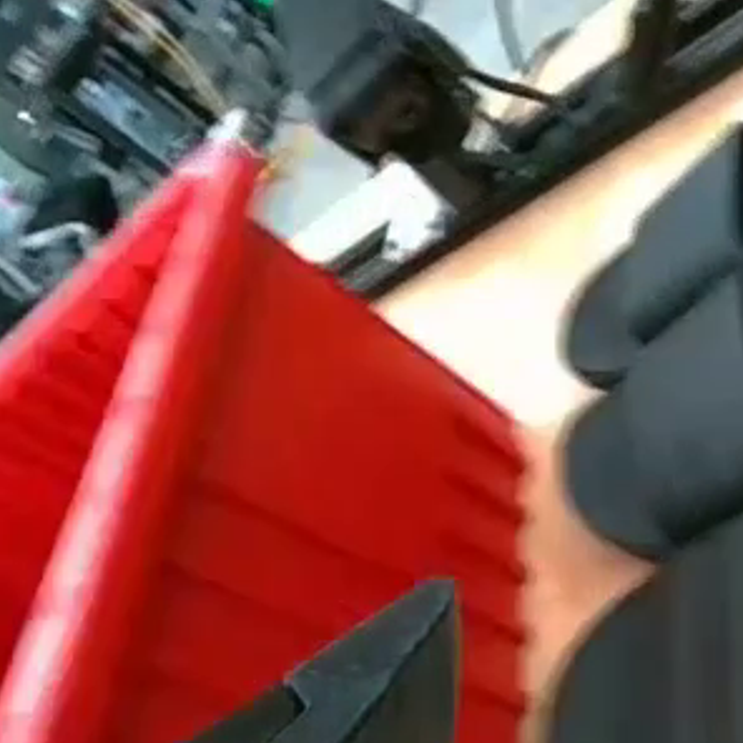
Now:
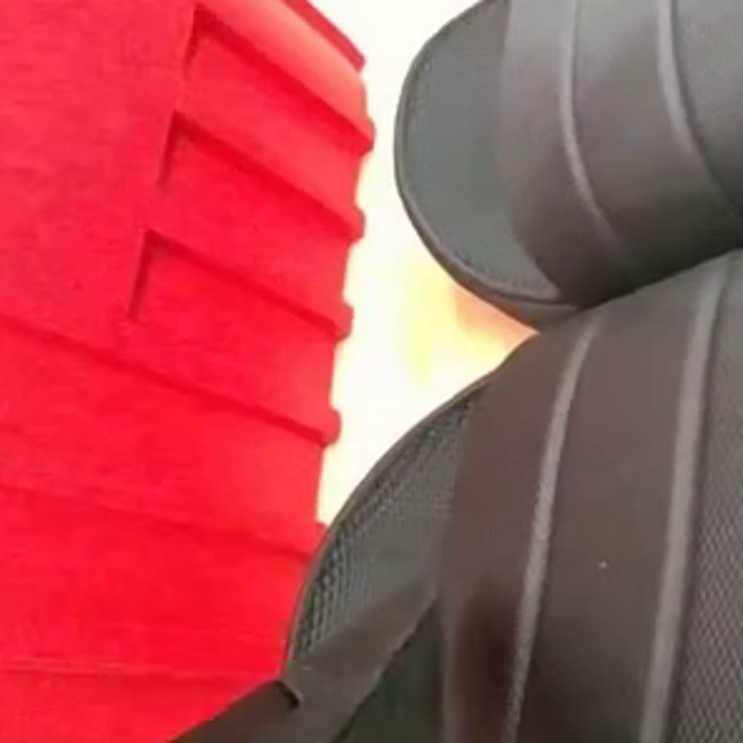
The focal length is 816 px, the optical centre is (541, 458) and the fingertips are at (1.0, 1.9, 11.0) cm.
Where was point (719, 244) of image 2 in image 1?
[739, 509]
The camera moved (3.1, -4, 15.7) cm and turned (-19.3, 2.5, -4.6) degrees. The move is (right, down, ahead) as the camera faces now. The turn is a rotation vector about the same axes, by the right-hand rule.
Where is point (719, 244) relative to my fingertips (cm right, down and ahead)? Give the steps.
Match in image 1: (739, 509)
Lens distortion: small, but the shift is too small to rely on once the turn is undone
Depth ~ 12.4 cm
Right of the camera = (x - centre x) * depth / focal length = (719 - 541) * 12.4 / 816 = 2.7 cm
Down from the camera = (y - centre y) * depth / focal length = (244 - 458) * 12.4 / 816 = -3.3 cm
Offset = (right, down, depth) - fingertips = (2.7, -3.3, 12.4) - (1.0, 1.9, 11.0) = (1.7, -5.2, 1.4) cm
Between the fingers? no
